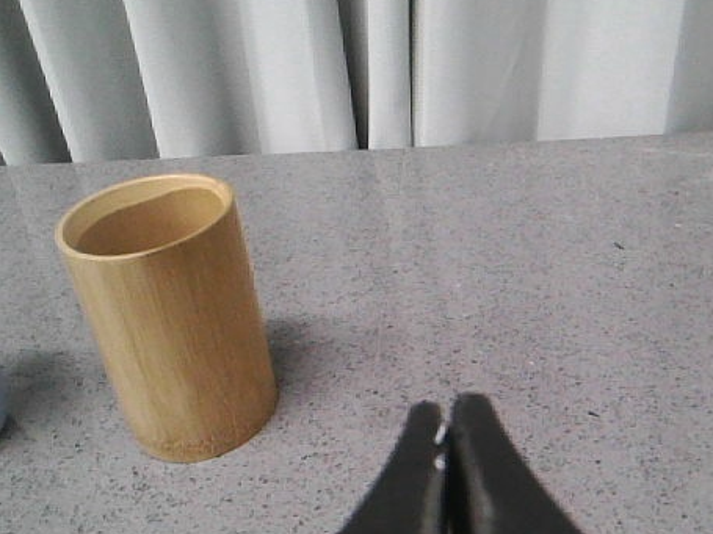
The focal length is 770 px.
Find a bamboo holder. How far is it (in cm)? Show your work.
Pixel: (196, 335)
Edge pixels: (135, 179), (202, 459)
Apparent size = √((202 - 135)² + (459 - 179)²) = 288 px
True size ≈ 14.8 cm
Depth = focal length · true size / apparent size = 770 · 14.8 / 288 = 39.6 cm
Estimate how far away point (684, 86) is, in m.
0.707
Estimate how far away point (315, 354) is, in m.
0.472
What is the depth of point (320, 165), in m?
0.698
